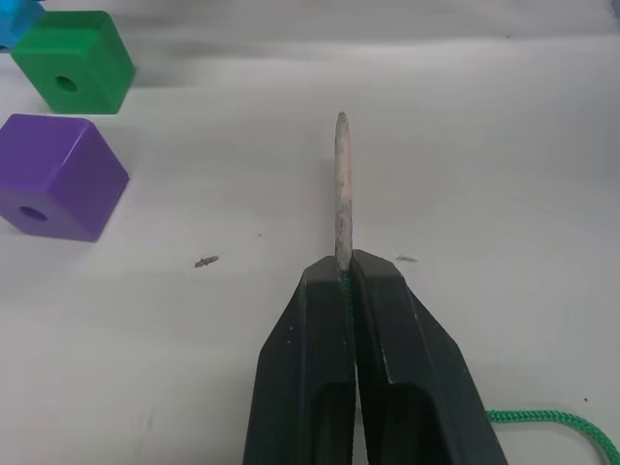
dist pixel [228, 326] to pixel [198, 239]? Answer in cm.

3 cm.

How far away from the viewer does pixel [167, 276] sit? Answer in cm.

12 cm.

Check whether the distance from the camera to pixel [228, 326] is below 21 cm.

Yes.

